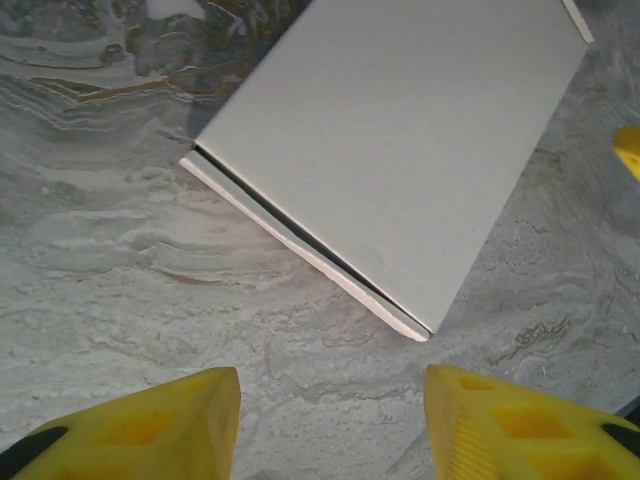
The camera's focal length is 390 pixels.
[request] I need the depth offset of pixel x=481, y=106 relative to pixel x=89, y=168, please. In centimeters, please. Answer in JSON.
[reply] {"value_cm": 4.0}
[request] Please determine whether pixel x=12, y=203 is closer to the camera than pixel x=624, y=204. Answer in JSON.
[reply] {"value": true}
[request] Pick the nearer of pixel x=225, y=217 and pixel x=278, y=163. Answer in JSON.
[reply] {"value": "pixel x=278, y=163"}
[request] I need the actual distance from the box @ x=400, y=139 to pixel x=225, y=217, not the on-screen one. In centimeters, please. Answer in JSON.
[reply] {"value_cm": 8.1}
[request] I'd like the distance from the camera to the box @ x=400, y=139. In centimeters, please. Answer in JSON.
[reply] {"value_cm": 16.5}
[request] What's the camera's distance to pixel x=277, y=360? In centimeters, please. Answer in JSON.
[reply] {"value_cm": 17.8}
